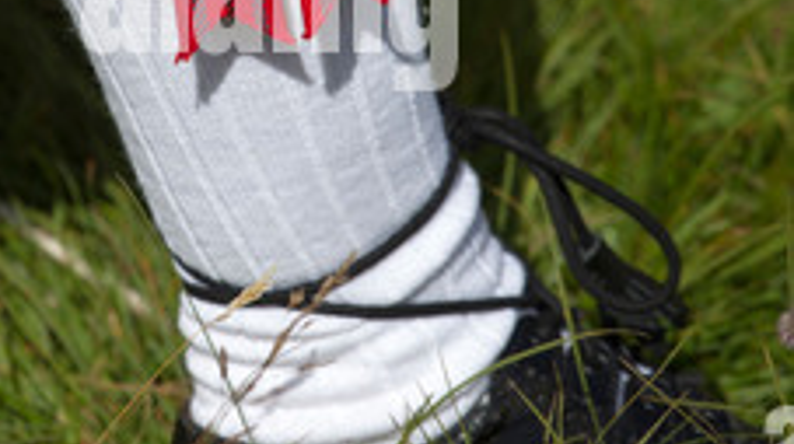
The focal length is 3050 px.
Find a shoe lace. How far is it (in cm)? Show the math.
Pixel: (568, 225)
Opposite edges: (176, 263), (669, 235)
Size in pixels = √((669 - 176)² + (263 - 235)²) = 494 px
Real size ≈ 19.5 cm
Depth = focal length · real size / size in pixels = 3050 · 19.5 / 494 = 120.4 cm
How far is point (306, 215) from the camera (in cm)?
109.5
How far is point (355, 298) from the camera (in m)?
1.12
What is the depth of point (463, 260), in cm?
114.4
